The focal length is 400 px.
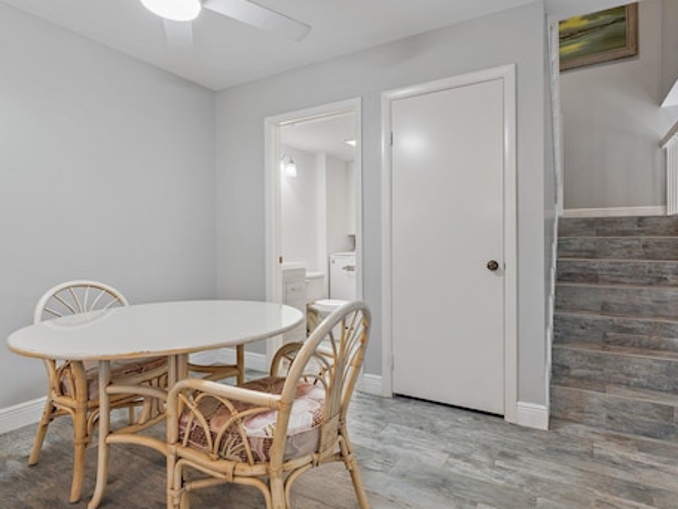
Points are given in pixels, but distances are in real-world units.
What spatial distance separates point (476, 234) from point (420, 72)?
1.10 meters

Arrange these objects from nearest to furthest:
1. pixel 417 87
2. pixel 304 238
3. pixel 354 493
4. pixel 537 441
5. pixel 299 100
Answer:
1. pixel 354 493
2. pixel 537 441
3. pixel 417 87
4. pixel 299 100
5. pixel 304 238

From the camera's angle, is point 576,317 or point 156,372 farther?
point 576,317

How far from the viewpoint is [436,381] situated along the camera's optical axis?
2.51 meters

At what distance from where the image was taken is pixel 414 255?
257 centimetres

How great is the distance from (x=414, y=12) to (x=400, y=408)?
2373mm

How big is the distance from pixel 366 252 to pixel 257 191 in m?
1.12

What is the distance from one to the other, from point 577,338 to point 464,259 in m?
1.03

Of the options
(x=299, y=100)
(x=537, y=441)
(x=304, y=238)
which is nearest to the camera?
(x=537, y=441)

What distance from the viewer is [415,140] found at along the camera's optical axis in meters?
2.52

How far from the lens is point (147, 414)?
1811 mm

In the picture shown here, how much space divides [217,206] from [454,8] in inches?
93.6

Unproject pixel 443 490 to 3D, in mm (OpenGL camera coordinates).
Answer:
(444, -983, -1675)

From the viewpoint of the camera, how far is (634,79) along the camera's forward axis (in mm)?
3940

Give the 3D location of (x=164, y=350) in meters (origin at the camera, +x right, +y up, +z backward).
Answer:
(-0.55, -0.30, -1.31)

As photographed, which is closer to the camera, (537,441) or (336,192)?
(537,441)

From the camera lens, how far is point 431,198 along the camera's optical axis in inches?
97.9

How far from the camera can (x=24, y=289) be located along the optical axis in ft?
7.88

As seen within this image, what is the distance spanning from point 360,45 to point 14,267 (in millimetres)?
2492

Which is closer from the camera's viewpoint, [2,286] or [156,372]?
[156,372]

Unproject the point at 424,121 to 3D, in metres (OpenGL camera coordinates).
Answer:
(0.55, 0.85, -2.48)

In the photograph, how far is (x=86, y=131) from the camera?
2.65 meters

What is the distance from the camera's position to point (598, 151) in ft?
13.7
